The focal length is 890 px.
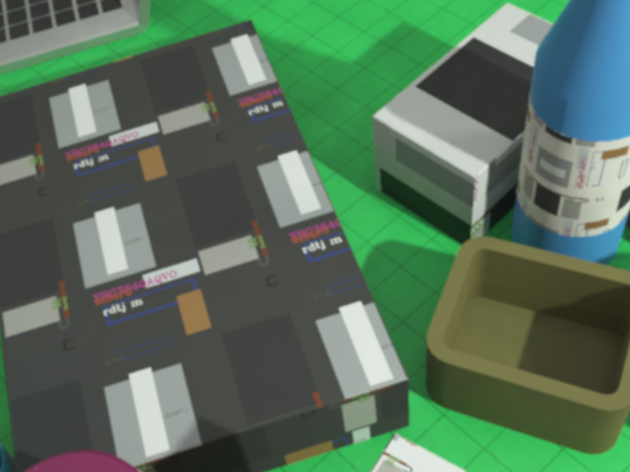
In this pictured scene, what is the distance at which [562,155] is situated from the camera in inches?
17.68

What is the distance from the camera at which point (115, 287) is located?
483mm

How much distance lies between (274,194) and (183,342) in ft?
0.345

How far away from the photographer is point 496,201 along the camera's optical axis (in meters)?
0.530

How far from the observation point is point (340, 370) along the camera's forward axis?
0.441 meters

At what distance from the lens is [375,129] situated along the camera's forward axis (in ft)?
1.743

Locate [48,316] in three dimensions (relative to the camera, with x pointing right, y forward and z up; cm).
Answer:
(-14.5, 47.6, -4.4)

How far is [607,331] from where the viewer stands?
49.9 centimetres

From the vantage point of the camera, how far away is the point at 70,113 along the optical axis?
22.42 inches

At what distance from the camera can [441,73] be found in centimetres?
53.9

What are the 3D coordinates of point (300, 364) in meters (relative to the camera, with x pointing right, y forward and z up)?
(-0.007, 0.445, -0.064)

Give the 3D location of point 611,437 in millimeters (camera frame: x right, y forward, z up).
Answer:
(143, 448, -98)

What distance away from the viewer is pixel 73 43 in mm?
680
